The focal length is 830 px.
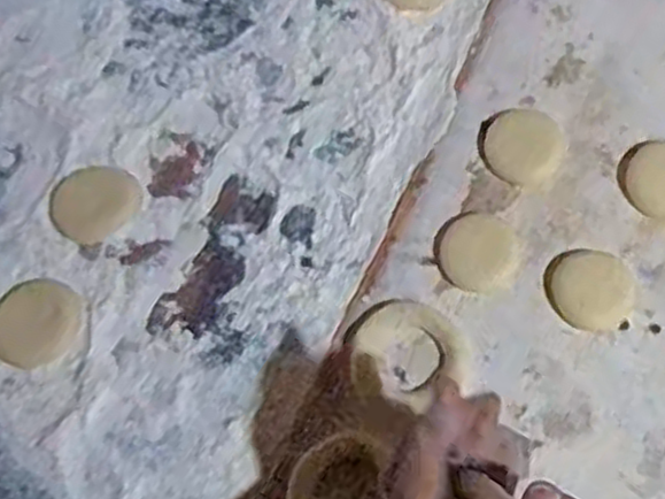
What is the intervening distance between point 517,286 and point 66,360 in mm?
309

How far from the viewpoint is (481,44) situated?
0.635 meters

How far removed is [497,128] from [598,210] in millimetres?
98

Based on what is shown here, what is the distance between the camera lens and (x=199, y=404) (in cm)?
58.4

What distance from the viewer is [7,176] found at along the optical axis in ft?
2.207

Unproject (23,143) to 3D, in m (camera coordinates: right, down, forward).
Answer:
(-0.217, -0.077, 0.674)

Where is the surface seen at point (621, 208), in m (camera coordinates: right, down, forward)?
(0.207, -0.030, 0.564)

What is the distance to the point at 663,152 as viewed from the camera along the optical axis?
1.878 feet

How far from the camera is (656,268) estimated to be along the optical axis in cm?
54.1

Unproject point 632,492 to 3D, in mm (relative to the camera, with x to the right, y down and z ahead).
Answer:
(190, 155, 494)

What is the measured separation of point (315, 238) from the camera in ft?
1.995

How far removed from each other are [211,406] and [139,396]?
0.049 meters

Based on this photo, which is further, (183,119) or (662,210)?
(183,119)

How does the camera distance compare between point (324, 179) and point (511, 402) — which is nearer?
point (511, 402)

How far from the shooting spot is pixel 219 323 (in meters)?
0.601

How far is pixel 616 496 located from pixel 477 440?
14.6 centimetres

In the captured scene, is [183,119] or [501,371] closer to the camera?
[501,371]

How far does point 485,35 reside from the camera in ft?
2.090

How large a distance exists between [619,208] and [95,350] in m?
0.374

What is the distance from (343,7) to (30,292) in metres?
0.311

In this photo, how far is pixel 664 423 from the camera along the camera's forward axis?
0.505 meters
